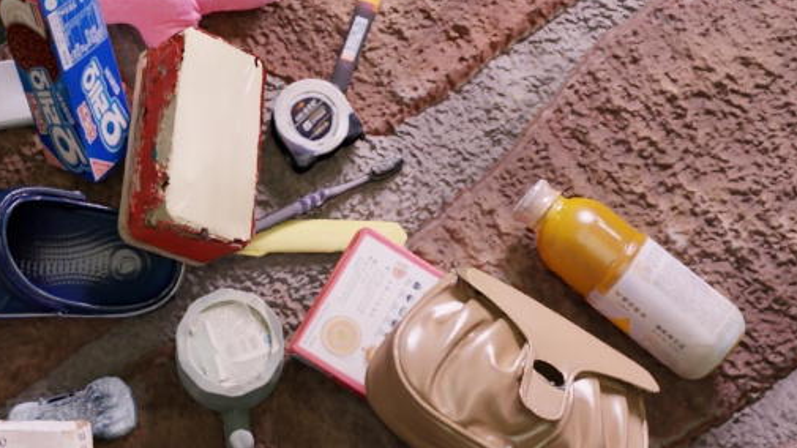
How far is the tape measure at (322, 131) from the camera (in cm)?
115.8
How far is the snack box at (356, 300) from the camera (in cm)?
111.1
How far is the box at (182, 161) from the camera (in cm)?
110.2
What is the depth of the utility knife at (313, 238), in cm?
114.6
